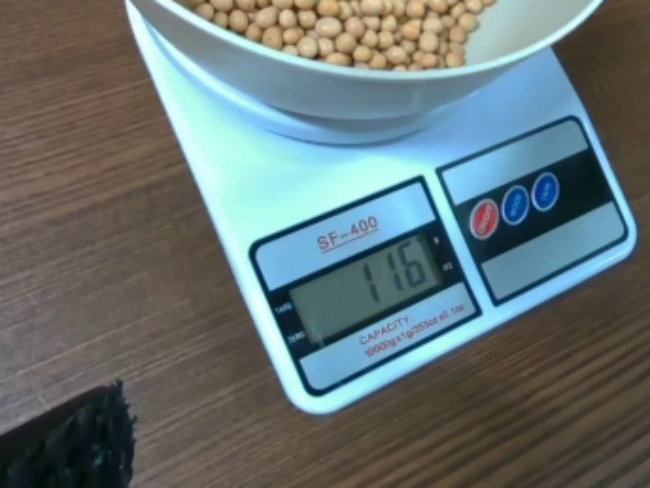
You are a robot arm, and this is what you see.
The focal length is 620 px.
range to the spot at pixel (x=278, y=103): 18 cm
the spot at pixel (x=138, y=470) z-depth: 21 cm
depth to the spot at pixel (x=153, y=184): 24 cm
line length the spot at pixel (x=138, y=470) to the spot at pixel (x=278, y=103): 13 cm
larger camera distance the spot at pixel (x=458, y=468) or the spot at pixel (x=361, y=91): the spot at pixel (x=458, y=468)
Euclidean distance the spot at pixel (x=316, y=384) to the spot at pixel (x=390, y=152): 9 cm
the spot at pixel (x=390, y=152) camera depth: 22 cm
